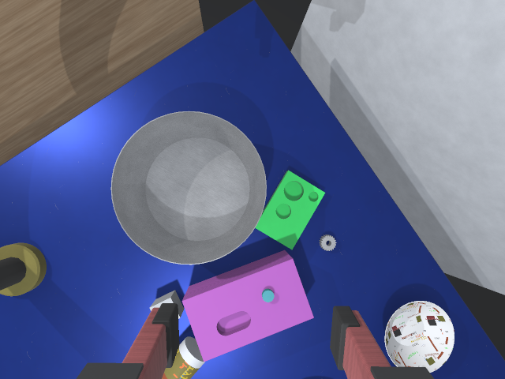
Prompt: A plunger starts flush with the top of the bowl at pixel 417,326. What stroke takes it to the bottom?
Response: ~1.4 inches

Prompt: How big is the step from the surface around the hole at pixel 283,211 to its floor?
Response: ~0.4 inches

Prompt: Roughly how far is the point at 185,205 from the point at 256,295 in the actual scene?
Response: ~8.1 inches

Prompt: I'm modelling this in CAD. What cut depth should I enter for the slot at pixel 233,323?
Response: ~0.5 inches

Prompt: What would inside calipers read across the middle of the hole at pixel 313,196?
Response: ~0.8 inches

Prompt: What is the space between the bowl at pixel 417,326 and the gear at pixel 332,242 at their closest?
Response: ~6.1 inches

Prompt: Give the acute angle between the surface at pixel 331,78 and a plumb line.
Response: ~0°

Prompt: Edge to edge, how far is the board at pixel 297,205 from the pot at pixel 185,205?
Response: ~0.9 inches

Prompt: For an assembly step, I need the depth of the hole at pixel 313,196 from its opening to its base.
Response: ~0.3 inches

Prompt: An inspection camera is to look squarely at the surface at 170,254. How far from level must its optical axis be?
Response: ~7°

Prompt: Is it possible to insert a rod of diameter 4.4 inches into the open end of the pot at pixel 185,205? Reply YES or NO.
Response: YES

